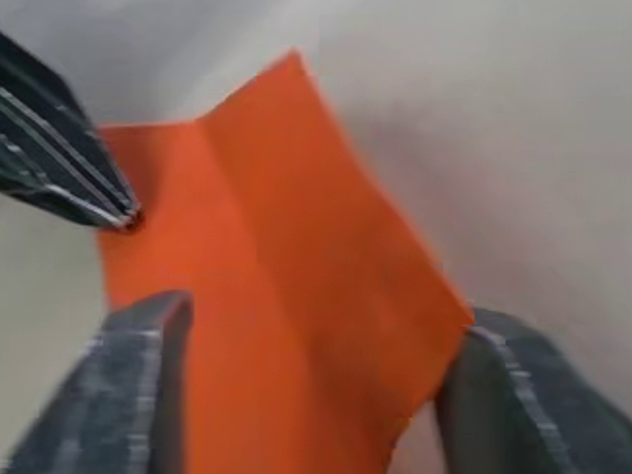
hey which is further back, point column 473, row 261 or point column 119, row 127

point column 119, row 127

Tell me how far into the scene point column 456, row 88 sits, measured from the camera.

14.9 centimetres

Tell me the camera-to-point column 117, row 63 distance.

21.7 centimetres

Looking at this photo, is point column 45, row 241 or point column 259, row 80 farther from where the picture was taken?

point column 45, row 241

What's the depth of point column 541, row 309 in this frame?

11.6 centimetres

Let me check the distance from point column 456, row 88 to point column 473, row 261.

4.0 centimetres

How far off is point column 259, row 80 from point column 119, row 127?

5.1 centimetres

